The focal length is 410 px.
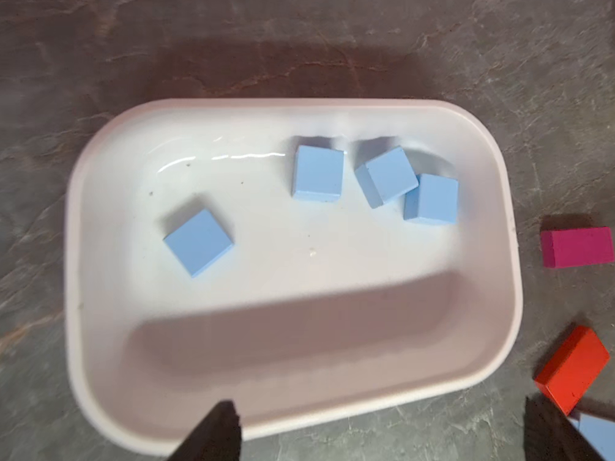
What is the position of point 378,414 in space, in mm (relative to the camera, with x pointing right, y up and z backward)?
(52, -119, -297)

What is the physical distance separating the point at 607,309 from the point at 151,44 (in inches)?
16.02

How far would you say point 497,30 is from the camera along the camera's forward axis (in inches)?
12.81

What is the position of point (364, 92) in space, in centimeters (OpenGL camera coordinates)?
(4.5, 10.0, -30.6)

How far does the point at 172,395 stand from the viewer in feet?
0.869

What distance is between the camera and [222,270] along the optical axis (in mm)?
287

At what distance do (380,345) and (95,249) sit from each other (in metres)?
0.182

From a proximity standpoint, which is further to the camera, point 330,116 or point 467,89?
point 467,89

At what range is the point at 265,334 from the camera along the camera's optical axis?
287 millimetres

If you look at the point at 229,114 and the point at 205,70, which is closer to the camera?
the point at 229,114

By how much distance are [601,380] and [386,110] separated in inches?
11.09

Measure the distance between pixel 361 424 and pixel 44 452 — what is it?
7.21 inches

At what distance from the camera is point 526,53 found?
1.074ft

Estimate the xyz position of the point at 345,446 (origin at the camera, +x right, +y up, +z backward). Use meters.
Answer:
(0.029, -0.134, -0.293)

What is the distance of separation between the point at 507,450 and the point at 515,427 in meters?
0.016

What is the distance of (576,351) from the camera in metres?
0.301

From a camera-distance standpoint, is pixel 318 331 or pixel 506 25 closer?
pixel 318 331

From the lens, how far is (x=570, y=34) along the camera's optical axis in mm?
335

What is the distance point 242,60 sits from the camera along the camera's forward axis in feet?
0.977

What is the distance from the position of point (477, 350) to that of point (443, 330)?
4.2 centimetres

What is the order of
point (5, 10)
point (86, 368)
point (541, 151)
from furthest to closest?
point (541, 151) → point (5, 10) → point (86, 368)

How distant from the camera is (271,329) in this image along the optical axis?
0.944 feet

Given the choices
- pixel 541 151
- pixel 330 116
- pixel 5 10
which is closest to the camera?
pixel 330 116
